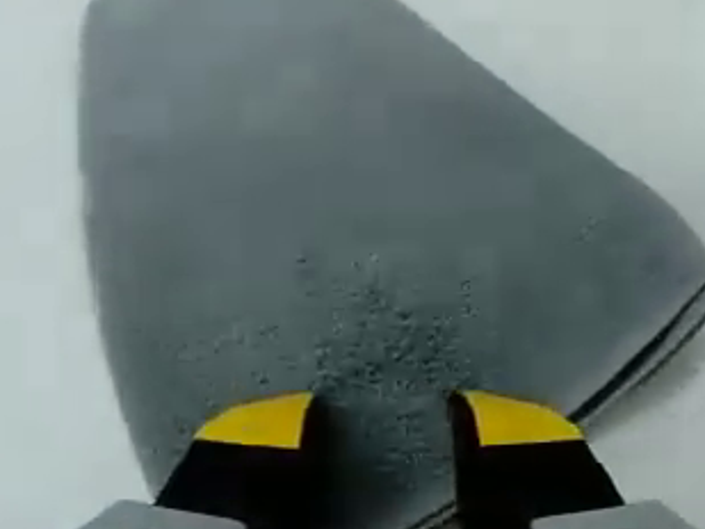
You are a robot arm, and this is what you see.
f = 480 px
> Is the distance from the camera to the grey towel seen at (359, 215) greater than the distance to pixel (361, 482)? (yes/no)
yes
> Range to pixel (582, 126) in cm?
Roughly 21.3 centimetres.
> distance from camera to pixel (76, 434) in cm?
It's about 13.3 centimetres away.
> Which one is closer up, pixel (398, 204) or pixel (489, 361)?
Closer: pixel (489, 361)
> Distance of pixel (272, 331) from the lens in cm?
Around 14.2 centimetres.
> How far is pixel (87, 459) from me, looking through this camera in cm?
Around 12.9 centimetres.
